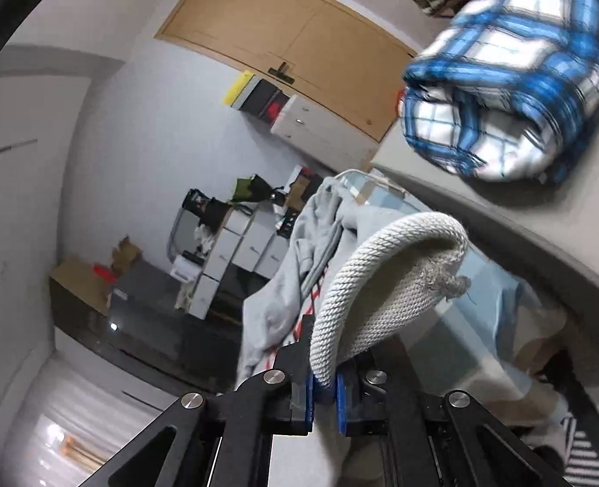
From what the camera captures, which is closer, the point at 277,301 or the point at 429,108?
the point at 429,108

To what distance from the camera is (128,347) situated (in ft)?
6.915

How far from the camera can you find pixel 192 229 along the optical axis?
2013mm

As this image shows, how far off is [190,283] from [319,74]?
1.735 meters

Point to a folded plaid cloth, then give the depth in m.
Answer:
(512,76), 0.081 m

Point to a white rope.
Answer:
[386,273]

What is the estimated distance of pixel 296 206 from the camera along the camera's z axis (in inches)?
56.82

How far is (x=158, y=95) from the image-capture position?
1.654 m

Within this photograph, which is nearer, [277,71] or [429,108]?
[429,108]

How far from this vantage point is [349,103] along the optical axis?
1735 mm

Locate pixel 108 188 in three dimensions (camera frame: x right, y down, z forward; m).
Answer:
(-1.685, -0.493, 1.876)

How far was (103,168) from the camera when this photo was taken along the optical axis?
1810 millimetres

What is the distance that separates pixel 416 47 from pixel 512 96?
2.144 m

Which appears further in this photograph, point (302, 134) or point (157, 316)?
point (157, 316)

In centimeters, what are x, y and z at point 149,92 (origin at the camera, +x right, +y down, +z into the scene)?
(-121.8, -119.0, 163.6)

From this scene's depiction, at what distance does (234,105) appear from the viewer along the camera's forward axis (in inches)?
55.63

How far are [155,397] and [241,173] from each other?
2.616 metres

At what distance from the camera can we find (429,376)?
0.161m

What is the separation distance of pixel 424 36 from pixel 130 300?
2.934 metres
